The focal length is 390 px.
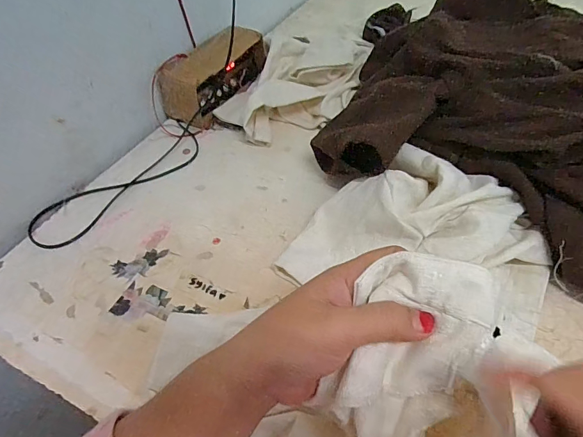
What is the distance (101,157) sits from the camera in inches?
21.51

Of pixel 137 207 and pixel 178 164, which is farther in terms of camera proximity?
pixel 178 164

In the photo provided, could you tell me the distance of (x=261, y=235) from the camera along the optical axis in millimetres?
466

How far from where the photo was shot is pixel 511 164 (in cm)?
39.7

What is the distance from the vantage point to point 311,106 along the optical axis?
613 mm

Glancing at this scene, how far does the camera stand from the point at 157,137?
0.587 metres

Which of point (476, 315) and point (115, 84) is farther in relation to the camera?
point (115, 84)

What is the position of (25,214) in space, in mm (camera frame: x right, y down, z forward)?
(-318, -5, 472)

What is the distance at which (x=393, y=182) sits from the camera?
1.290ft

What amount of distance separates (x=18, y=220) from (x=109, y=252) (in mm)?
122

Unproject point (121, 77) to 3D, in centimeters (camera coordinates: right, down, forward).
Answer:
(-23.1, -19.3, 53.7)

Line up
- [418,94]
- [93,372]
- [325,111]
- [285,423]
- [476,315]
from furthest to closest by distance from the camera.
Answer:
[325,111] → [418,94] → [93,372] → [285,423] → [476,315]

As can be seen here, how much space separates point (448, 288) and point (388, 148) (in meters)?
0.225

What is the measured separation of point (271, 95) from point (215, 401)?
1.424ft

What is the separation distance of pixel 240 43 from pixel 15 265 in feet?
1.443

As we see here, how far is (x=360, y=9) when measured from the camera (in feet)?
2.793

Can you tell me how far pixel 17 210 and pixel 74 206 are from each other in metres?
0.060

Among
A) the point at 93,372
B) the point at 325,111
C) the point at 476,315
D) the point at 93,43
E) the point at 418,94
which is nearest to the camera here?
the point at 476,315

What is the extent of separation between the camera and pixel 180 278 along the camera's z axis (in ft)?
1.422

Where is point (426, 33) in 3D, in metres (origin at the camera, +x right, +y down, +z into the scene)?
(0.174, -0.238, 0.506)

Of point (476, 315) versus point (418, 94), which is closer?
point (476, 315)

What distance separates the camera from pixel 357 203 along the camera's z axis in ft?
1.414

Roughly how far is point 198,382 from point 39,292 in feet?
0.934
